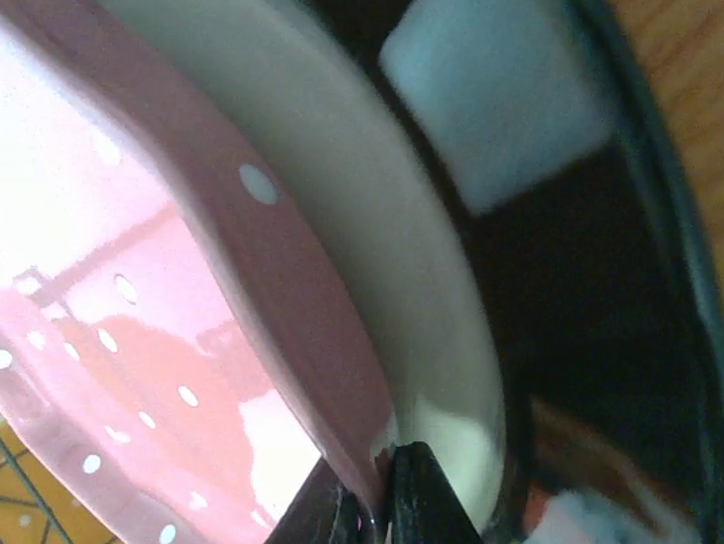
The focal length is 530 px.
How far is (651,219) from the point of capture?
2.65 inches

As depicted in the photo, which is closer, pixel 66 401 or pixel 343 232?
pixel 343 232

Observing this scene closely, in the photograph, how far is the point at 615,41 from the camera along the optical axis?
0.064 m

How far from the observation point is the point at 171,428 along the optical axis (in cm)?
16.9

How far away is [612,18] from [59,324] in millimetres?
178

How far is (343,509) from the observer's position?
7.2 centimetres

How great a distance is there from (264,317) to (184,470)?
130mm

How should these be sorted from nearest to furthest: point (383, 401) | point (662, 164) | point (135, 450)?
point (662, 164) < point (383, 401) < point (135, 450)

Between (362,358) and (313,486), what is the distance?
2.1 centimetres

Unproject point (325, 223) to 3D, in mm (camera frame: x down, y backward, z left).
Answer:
(-9, -101, 7)

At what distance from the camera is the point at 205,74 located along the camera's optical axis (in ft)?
0.336

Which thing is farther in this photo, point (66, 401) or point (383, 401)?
point (66, 401)

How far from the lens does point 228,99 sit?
0.333 ft

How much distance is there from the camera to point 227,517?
0.553 feet

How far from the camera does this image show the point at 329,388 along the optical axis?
75 mm

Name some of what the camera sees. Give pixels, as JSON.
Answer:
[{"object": "dark-rimmed plate", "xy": [612, 367]}]

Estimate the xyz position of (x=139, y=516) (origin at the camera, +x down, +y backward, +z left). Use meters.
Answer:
(0.089, -0.190, 0.081)

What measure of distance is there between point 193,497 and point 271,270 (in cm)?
13.6
